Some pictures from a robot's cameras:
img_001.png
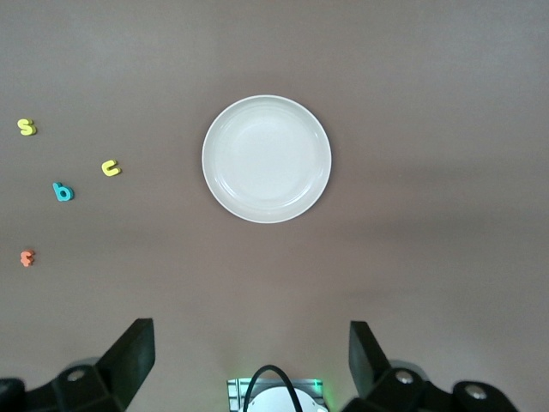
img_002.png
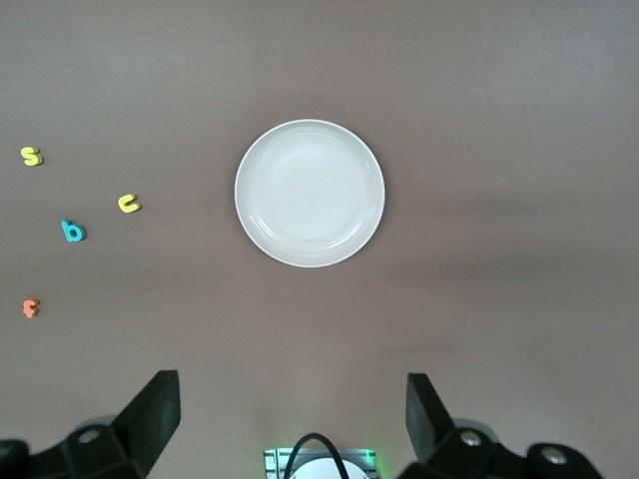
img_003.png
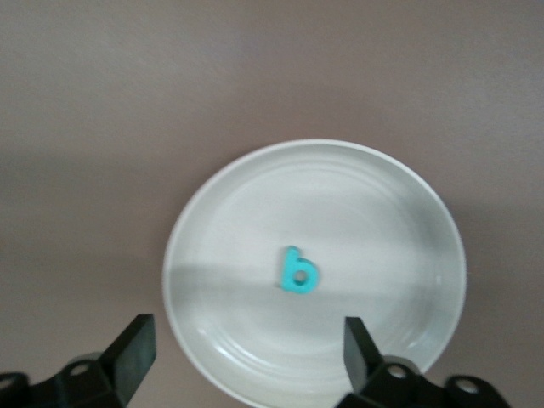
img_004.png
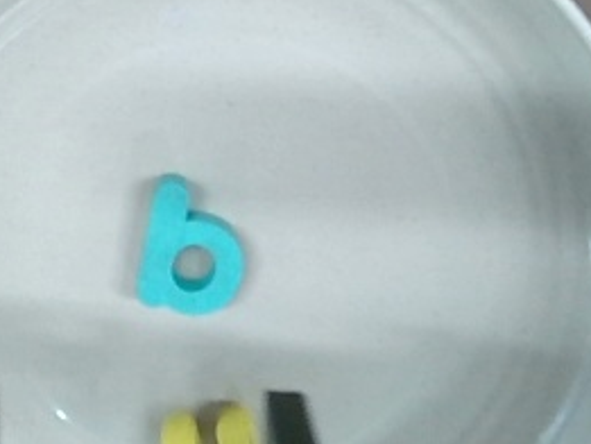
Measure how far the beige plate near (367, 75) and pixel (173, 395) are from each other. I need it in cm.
9.5 centimetres
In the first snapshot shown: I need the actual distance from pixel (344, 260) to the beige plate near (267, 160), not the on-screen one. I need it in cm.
22.3 centimetres
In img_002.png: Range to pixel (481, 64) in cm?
47.8 centimetres
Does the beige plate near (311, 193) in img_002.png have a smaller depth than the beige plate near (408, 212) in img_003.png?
no
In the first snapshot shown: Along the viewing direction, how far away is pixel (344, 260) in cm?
58.5 centimetres
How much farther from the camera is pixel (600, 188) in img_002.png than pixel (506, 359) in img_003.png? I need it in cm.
27.2 centimetres
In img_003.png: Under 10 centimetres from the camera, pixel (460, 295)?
no
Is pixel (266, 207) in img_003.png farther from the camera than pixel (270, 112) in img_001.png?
no
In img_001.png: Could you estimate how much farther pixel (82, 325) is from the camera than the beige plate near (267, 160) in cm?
11.8 centimetres
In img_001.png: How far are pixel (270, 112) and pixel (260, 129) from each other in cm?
3.0 centimetres
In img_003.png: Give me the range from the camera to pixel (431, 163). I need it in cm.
22.1 centimetres
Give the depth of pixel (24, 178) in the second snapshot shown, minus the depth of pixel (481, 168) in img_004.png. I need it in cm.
31.6 centimetres
